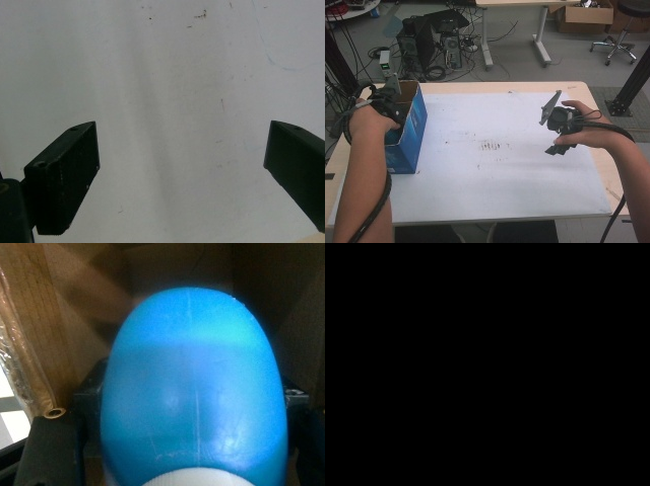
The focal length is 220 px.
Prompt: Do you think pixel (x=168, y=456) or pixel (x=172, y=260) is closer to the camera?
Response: pixel (x=168, y=456)

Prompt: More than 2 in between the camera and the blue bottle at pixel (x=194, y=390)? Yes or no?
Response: yes

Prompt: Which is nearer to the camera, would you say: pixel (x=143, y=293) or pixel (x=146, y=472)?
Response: pixel (x=146, y=472)

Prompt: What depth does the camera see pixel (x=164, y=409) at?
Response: about 2.7 in

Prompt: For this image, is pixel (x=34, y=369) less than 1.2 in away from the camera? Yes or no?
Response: no

